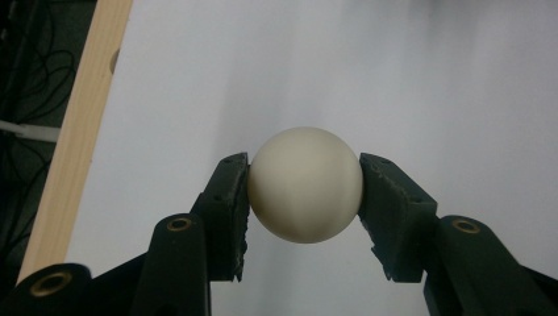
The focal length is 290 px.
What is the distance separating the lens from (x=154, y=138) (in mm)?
358

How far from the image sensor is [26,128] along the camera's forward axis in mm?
1296

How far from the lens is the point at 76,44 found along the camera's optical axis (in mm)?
1368

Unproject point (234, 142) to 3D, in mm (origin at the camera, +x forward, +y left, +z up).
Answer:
(324, 50, 17)

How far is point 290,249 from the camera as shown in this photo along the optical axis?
0.283m

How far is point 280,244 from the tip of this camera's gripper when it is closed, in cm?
19.0

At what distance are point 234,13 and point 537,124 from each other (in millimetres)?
336

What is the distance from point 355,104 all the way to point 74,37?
5.327 feet

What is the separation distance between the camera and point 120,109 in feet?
1.258

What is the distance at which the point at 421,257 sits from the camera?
67mm

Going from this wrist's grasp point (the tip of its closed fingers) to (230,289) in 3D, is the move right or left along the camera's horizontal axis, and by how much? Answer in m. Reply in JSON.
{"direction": "left", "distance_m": 0.059}

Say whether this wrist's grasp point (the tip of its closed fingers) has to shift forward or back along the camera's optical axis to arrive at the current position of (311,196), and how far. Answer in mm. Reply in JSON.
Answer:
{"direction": "back", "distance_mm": 38}

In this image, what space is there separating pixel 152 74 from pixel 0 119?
160.0 centimetres

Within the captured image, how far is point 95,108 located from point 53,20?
1507mm

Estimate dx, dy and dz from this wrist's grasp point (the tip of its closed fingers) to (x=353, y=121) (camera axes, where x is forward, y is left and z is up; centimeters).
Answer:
(17.5, -6.5, 4.4)

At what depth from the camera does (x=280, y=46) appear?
0.330 m

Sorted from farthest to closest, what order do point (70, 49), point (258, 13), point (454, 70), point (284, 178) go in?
1. point (70, 49)
2. point (258, 13)
3. point (454, 70)
4. point (284, 178)

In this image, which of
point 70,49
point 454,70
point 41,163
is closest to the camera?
point 454,70

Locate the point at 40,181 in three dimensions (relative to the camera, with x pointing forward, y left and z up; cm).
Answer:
(125.5, 106.0, -10.1)

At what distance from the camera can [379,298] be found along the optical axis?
253mm

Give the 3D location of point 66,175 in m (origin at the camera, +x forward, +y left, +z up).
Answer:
(0.405, 0.304, -0.025)

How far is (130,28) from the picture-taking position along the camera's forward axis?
0.405 meters

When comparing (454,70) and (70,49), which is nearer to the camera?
(454,70)

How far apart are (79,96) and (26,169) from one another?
1.224 meters

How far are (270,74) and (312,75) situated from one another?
49 mm

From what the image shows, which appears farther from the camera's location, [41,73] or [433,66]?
[41,73]

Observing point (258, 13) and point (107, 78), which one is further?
point (107, 78)
